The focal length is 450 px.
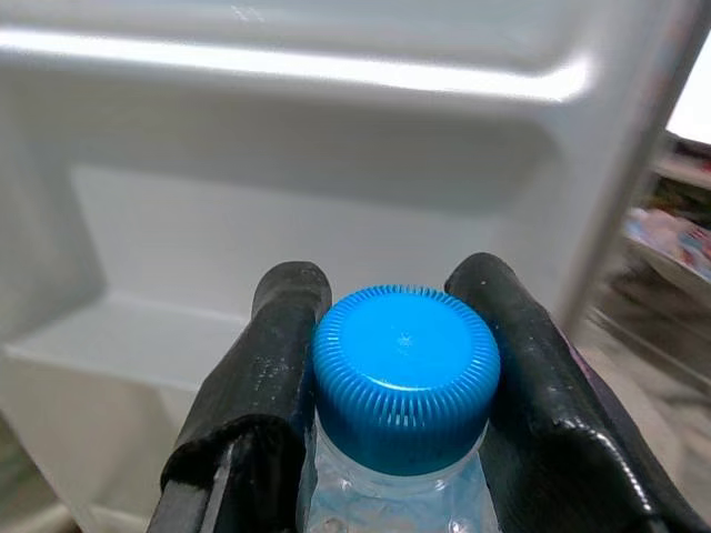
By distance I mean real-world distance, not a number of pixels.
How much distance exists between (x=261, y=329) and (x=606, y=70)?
7.37 inches

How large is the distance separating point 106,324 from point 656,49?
34.4cm

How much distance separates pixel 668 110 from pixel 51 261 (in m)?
0.38

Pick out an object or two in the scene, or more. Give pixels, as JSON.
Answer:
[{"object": "clear plastic bottle", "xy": [388, 494]}]

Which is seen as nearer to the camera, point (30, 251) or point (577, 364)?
point (577, 364)

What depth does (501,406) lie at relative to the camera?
0.07 m

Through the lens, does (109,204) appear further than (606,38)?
Yes

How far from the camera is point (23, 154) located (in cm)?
27.5

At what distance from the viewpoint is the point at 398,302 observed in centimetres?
7.7

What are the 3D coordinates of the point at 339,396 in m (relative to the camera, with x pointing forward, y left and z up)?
(0.065, 0.002, -0.020)

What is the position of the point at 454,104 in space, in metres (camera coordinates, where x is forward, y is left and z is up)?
(0.194, -0.043, 0.067)

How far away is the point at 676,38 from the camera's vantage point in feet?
0.58

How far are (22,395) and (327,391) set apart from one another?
38.7cm

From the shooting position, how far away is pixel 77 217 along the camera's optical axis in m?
0.30

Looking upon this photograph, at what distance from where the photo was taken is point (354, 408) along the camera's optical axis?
0.208 ft

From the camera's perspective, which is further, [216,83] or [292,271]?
[216,83]

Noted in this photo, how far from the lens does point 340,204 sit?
0.797 feet

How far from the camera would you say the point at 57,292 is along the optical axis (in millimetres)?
327
